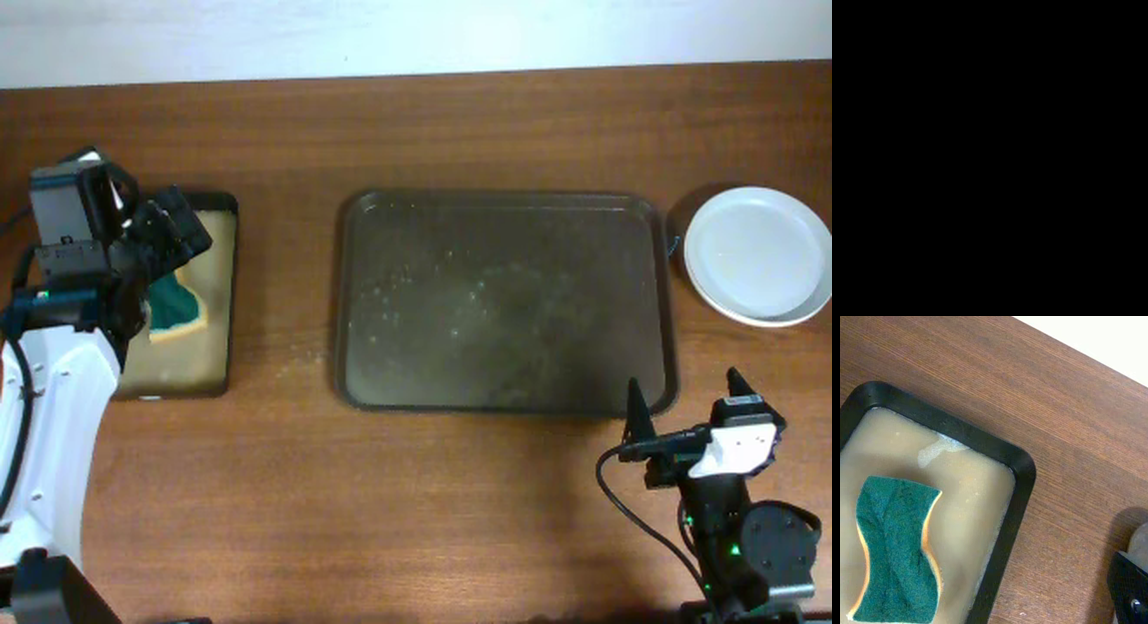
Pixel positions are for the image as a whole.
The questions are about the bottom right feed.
how far r the fingers from the small tray at [968, 500]
A: 0.132 metres B: 0.190 metres C: 0.091 metres D: 0.063 metres
B
